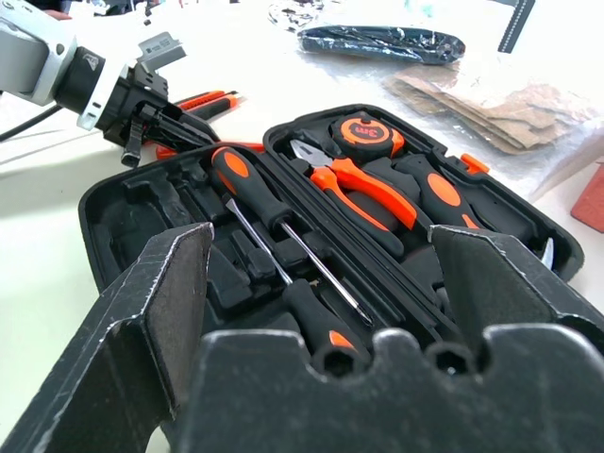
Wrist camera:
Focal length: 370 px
[request] Is the spot at (96, 156) less than 220 mm away from where the picture was taken? True or false?
[reply] False.
[request] Tell me how far it is between the spot at (474, 150) and the spot at (357, 65). Use millimeters. Use a full sentence.
[reply] Measured in 3D, the distance from the spot at (474, 150) to the spot at (357, 65) is 223 mm.
[request] Could you estimate how far the spot at (317, 60) is from the camera (millimeters)? Use a full sentence.
[reply] The camera depth at the spot at (317, 60) is 527 mm.
[request] How far off is the spot at (474, 150) from whoever took this picture (millimeters)? Use a full sentence.
[reply] From the viewpoint of this photo, the spot at (474, 150) is 384 mm away.
[request] What is the direct line distance between the spot at (242, 206) and the spot at (96, 156) (millimeters)? Use a full sentence.
[reply] In the real scene, the spot at (242, 206) and the spot at (96, 156) are separated by 175 mm, point to point.
[request] Who's farther from the camera here, the spot at (357, 65) or the spot at (80, 221)? Use a full sentence.
[reply] Of the spot at (357, 65) and the spot at (80, 221), the one sitting further away is the spot at (357, 65).
[request] I'd like the distance from the camera to the spot at (400, 302). Use millimeters. Use a full sentence.
[reply] The spot at (400, 302) has a depth from the camera of 212 mm.
